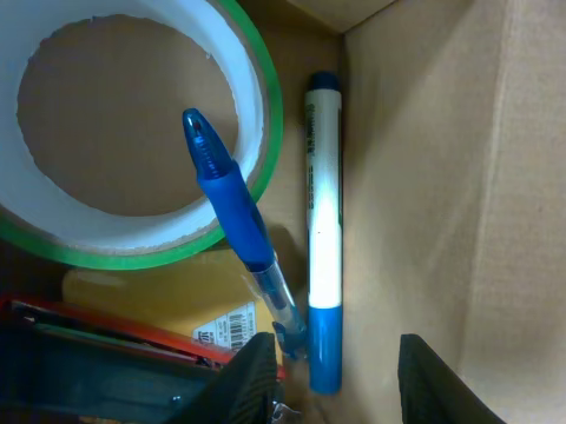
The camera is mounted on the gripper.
How far is the white barcode label at column 230, row 330 from the blue pen at column 219, row 176? (Unit: cm) Just the number. 9.2
Give your best guess for how wide the blue-capped marker at column 322, row 95 is. (Unit: cm) Just the number. 1.4
the blue pen at column 219, row 176 vs the blue-capped marker at column 322, row 95, which is further away blue-capped marker
Whats the length of the blue-capped marker at column 322, row 95
(Unit: cm) Just the number. 13.9
